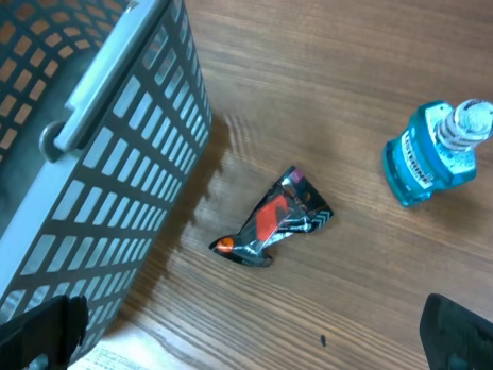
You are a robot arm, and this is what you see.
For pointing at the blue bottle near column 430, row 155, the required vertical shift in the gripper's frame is down.
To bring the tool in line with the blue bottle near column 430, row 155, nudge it right.
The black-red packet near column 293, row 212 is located 31.3 cm from the end effector's fingertips.
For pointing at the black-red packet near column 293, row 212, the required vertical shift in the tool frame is down.
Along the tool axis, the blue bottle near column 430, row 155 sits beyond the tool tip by 20.6 cm.
